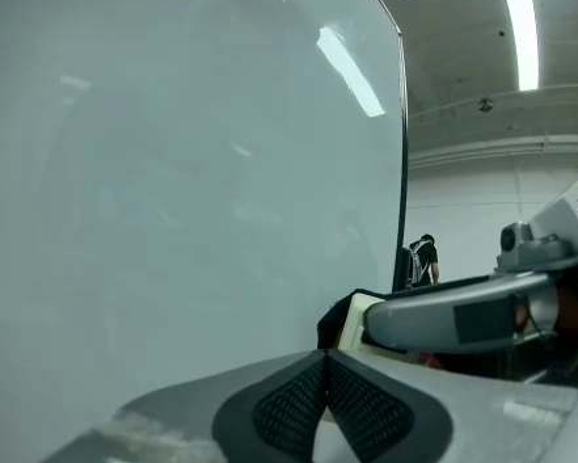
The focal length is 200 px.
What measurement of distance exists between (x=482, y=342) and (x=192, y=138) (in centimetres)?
17.8

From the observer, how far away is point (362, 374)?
0.220 feet

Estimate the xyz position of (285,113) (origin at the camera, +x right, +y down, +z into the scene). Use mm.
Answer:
(-5, -89, 140)

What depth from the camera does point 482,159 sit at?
1.963 meters

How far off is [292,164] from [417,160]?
10.630ft

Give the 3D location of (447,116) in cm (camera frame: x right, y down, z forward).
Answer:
(212.0, -165.9, 202.1)

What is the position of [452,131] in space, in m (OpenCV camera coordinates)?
(2.241, -1.465, 2.080)

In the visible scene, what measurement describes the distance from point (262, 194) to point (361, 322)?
105 millimetres

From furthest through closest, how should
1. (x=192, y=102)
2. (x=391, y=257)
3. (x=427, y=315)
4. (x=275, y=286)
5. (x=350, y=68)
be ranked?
(x=391, y=257) → (x=350, y=68) → (x=275, y=286) → (x=192, y=102) → (x=427, y=315)

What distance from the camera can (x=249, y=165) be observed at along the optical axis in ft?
0.409

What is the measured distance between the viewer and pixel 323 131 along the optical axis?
0.166 meters

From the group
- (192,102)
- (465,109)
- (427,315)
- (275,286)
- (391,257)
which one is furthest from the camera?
(465,109)

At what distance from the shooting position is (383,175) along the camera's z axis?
239 millimetres

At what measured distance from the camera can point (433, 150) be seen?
2346 mm

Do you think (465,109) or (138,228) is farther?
(465,109)

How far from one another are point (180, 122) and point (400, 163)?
0.296m

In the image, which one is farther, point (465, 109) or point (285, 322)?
point (465, 109)

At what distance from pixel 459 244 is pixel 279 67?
2955 millimetres

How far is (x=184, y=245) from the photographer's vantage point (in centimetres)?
10.2

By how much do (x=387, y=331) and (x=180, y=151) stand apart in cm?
14.9

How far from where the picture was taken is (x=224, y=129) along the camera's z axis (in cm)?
11.2

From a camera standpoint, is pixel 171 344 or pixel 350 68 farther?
pixel 350 68

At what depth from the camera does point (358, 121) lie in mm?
202
